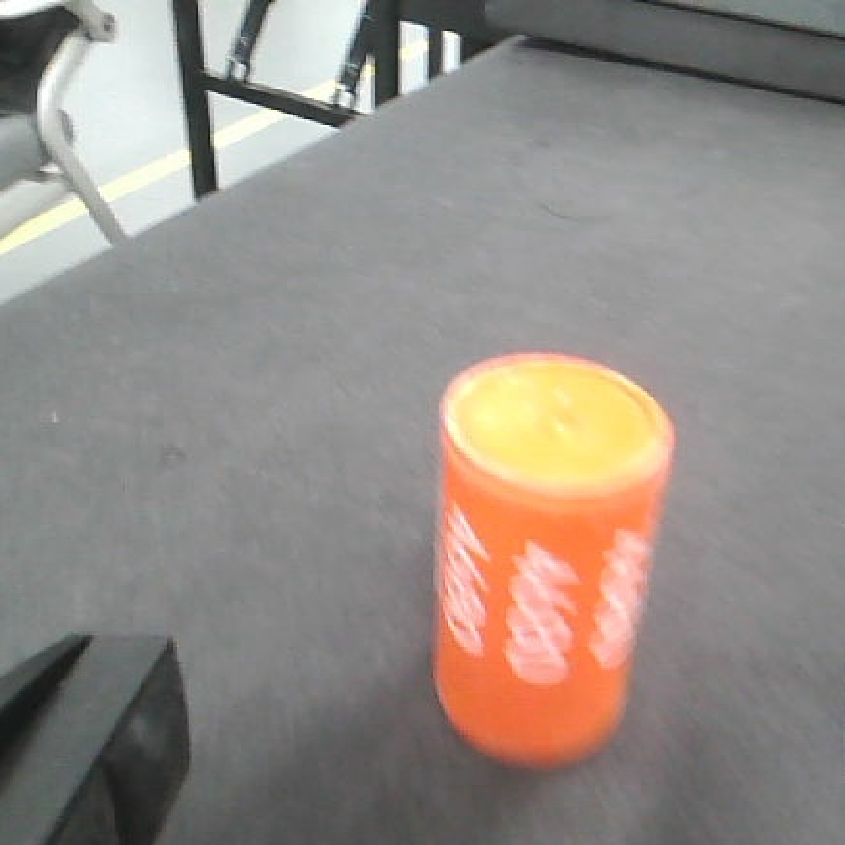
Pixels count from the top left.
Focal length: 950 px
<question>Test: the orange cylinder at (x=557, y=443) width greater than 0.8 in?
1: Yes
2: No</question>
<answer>1: Yes</answer>
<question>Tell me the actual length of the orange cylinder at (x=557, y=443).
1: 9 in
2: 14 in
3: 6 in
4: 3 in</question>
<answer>4: 3 in</answer>
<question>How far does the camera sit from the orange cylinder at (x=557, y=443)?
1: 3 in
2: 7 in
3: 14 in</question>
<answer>2: 7 in</answer>
